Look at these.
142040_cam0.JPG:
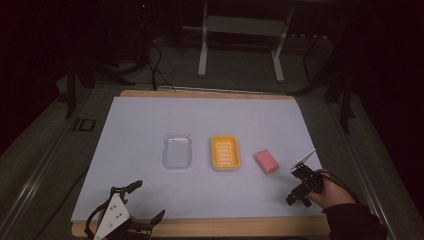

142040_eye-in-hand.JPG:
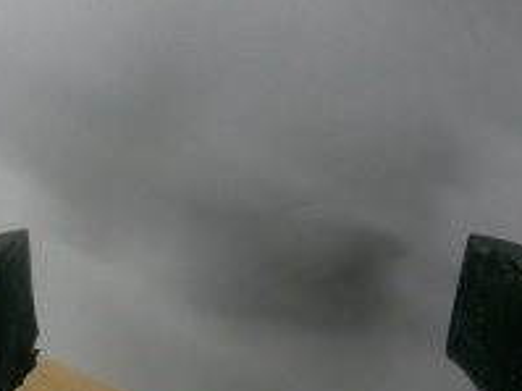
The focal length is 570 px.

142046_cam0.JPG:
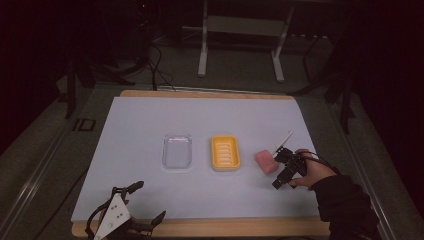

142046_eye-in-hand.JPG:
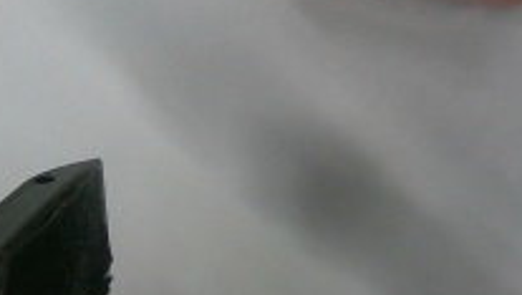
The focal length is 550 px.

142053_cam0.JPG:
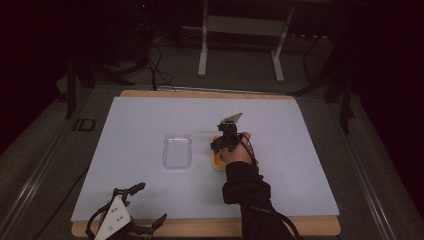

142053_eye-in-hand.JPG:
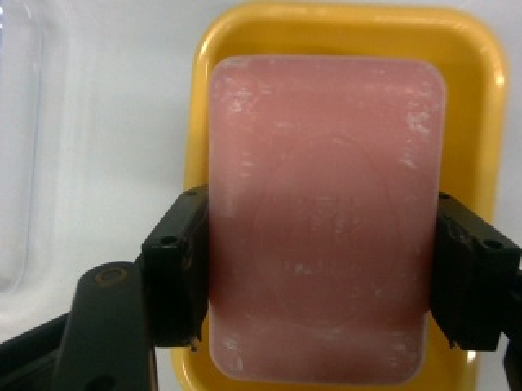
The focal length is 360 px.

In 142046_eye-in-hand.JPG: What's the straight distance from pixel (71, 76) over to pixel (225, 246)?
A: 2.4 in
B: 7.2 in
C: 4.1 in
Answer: A
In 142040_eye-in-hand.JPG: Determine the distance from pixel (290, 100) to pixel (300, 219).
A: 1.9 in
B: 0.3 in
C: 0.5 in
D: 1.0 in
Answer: D
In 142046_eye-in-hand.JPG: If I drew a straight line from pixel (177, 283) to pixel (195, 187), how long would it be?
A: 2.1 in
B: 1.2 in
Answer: B
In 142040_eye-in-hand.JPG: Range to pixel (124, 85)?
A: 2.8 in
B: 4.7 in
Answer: B
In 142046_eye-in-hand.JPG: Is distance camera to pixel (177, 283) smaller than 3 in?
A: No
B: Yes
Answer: A
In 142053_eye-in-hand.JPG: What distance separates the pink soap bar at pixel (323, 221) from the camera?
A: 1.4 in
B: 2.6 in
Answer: B
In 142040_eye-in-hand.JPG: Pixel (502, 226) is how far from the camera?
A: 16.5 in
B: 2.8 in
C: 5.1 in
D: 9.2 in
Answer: C
